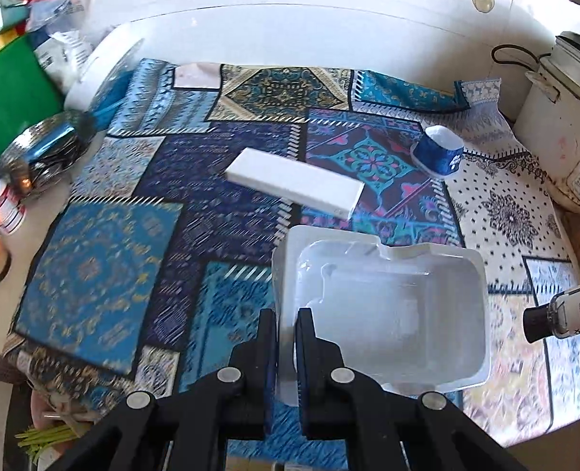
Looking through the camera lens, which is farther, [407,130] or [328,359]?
[407,130]

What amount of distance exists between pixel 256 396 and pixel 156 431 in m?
0.03

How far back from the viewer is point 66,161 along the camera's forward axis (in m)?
0.32

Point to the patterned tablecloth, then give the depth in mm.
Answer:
[94,265], 276 mm

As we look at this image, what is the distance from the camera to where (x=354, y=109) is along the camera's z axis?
1.515 ft

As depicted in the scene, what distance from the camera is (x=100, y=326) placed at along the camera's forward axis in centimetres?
23.8

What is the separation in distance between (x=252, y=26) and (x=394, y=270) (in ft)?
1.57

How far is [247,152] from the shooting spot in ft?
1.17

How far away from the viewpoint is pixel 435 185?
0.36 m

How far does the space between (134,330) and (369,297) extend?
219 mm

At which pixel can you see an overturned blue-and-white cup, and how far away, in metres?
(438, 148), 0.337 metres

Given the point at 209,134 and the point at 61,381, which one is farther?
the point at 209,134

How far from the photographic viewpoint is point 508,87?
0.41 metres

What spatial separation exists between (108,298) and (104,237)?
0.08m

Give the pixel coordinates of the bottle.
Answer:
(574, 306)

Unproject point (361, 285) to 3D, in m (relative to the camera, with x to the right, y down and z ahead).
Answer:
(0.033, 0.023, 0.132)

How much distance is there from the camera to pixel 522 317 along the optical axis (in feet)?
0.81

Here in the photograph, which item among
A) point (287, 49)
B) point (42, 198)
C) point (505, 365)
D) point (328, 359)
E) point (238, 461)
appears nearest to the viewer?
point (328, 359)

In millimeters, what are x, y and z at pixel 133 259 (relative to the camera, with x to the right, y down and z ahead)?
(-166, 25, 283)

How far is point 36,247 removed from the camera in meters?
0.28

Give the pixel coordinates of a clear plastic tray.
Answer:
(388,313)

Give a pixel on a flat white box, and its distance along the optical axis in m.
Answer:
[294,182], 0.328 m

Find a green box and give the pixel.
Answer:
[3, 97]
